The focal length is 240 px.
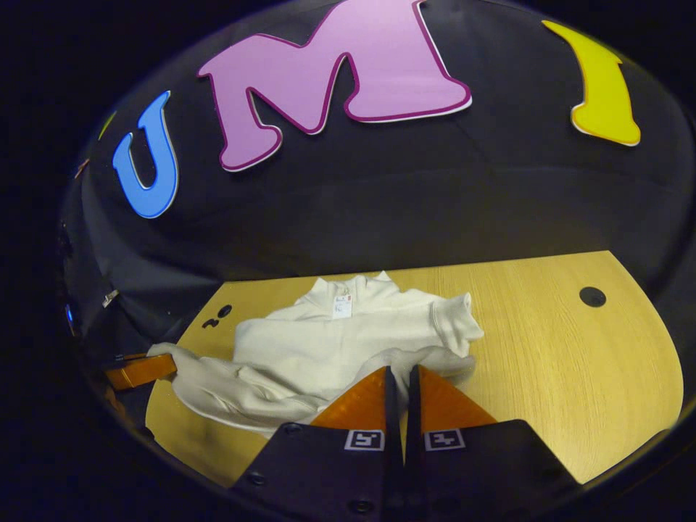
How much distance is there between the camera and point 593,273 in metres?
0.266

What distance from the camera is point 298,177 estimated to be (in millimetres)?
335

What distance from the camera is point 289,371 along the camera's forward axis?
1.045 ft

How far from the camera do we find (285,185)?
0.348 m

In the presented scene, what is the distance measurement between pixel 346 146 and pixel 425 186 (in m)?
0.134

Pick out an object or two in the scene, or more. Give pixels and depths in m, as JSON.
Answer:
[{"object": "garment", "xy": [333, 341], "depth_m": 0.358}, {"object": "light wooden counter", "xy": [565, 362], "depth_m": 0.183}]

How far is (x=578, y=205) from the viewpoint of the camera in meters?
0.251

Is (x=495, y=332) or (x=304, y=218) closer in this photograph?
(x=495, y=332)

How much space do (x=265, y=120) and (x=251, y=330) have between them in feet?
1.297

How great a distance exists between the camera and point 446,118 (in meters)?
0.228

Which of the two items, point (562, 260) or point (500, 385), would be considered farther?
point (562, 260)

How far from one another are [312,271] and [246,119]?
383 mm

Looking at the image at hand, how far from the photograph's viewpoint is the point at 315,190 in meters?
0.352

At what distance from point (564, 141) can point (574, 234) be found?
0.229m

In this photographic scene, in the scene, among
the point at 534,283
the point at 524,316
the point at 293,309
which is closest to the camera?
the point at 524,316

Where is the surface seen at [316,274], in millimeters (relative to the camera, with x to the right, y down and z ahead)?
(-76, 35, 550)

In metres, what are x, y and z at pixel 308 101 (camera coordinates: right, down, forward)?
(-0.064, -0.229, 0.229)

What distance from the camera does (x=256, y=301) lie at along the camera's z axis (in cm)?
54.7
